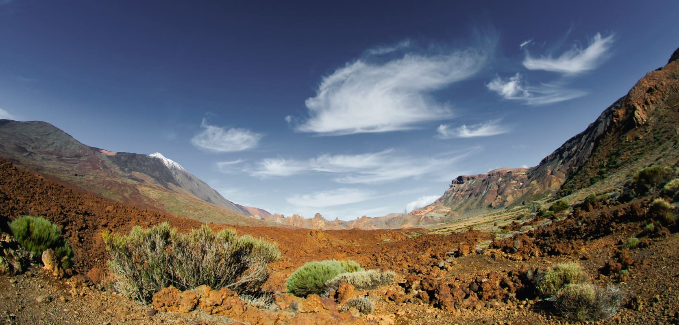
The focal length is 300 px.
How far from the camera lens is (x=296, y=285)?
36.4 feet

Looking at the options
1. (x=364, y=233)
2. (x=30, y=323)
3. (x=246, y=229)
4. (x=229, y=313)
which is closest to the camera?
(x=30, y=323)

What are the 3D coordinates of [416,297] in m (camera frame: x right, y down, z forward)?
(2.23, 3.90, 8.76)

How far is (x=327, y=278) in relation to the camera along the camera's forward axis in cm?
1105

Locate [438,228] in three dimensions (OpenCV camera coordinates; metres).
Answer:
(19.15, 12.70, 58.75)

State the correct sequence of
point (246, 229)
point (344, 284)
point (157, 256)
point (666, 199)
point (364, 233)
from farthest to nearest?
point (364, 233), point (246, 229), point (666, 199), point (344, 284), point (157, 256)

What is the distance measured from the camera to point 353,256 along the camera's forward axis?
1978 centimetres

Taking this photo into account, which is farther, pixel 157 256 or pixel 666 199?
pixel 666 199

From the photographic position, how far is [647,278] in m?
6.20

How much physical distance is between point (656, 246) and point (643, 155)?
36.7m

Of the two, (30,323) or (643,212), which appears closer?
(30,323)

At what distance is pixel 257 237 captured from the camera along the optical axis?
2372 cm

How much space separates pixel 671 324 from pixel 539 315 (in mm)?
1927

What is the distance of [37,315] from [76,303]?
2.72 feet

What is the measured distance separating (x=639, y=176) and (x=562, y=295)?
17442 mm

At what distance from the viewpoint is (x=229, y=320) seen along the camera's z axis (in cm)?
606

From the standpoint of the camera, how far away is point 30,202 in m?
17.3

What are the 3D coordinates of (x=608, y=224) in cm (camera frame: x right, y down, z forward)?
(979, 228, 1107)

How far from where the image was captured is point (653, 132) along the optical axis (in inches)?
1459

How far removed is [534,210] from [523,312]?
34486mm

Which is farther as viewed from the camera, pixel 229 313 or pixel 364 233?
pixel 364 233

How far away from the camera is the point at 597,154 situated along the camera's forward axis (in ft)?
150

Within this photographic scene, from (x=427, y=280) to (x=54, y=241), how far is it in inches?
425
